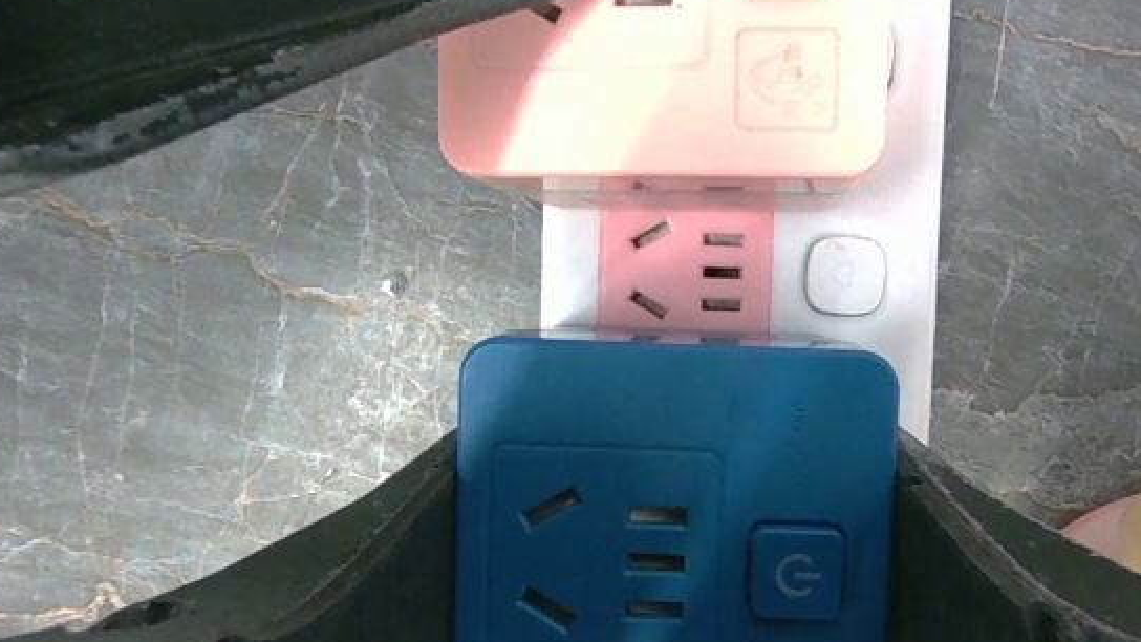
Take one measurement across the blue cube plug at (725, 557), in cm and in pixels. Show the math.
Physical size ≈ 5.7 cm
Opposite edges: (458, 549), (888, 563)
Size in the image = √((888 - 458)² + (563 - 549)²) = 430 px
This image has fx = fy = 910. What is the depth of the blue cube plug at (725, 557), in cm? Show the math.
Distance from the camera = focal length · physical size / size in the image = 910 · 5.7 / 430 = 12.1 cm
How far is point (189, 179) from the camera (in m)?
0.211
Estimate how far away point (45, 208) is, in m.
0.212
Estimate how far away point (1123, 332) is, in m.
0.205
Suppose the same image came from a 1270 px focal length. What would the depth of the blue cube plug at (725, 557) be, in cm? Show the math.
Distance from the camera = focal length · physical size / size in the image = 1270 · 5.7 / 430 = 16.8 cm
